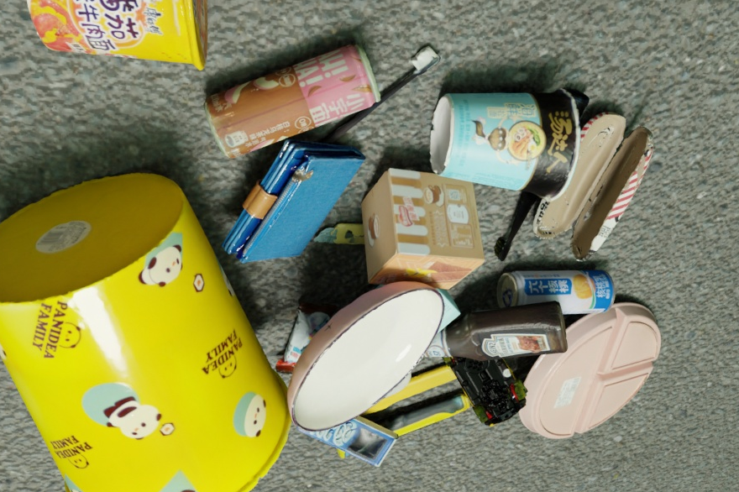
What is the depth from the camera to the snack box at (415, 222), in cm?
77.1
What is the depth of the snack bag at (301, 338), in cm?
87.6
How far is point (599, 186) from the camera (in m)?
0.794
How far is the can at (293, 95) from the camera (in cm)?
68.0
